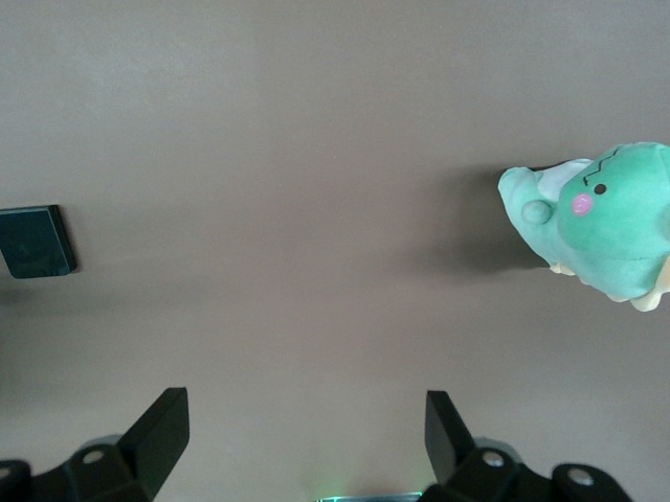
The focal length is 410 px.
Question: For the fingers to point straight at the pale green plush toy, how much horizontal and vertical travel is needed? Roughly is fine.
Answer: 21cm right, 7cm up

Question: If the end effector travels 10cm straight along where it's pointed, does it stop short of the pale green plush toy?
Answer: yes

